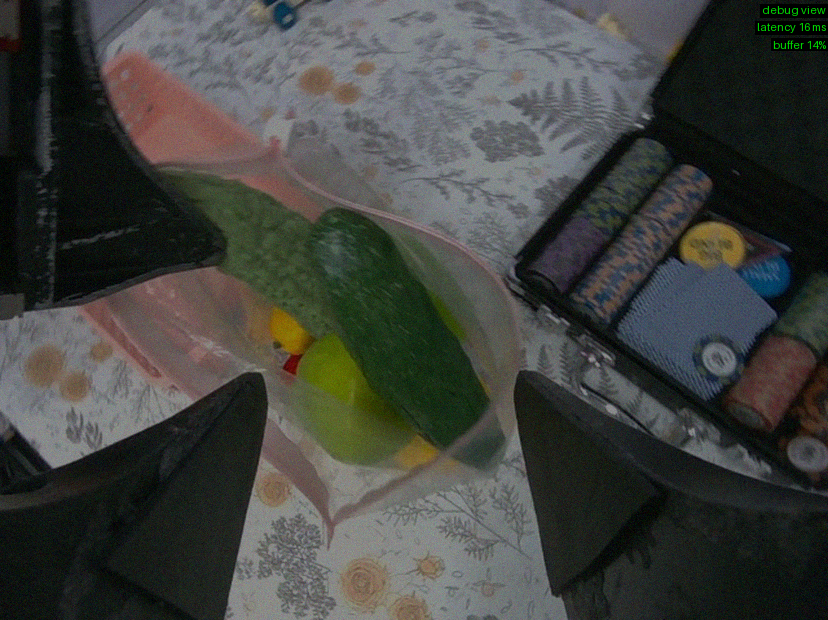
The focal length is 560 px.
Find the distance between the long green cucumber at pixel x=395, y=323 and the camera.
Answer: 225 mm
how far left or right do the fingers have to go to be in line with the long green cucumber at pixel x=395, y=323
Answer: 2 mm to the right
